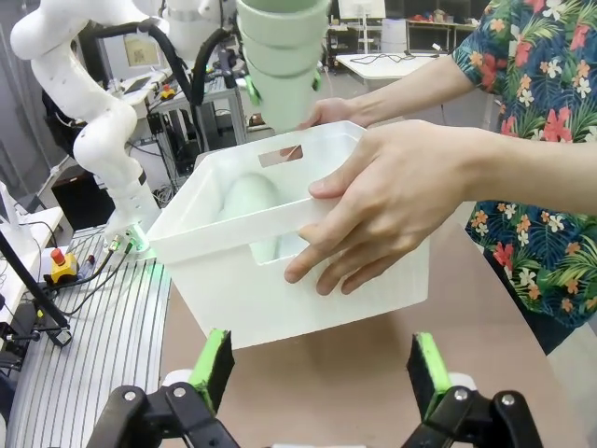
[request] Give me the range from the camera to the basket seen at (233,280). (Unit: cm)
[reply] 33 cm.
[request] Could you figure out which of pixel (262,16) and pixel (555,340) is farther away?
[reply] Pixel (555,340).
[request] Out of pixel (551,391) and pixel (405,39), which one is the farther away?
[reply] Pixel (405,39).
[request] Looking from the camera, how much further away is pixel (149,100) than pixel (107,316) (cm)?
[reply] 143 cm.
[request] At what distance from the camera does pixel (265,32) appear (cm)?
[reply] 27 cm.
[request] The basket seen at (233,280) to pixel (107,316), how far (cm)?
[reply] 62 cm.
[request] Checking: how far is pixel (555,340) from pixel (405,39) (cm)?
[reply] 453 cm.
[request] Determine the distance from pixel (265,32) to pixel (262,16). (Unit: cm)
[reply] 2 cm.
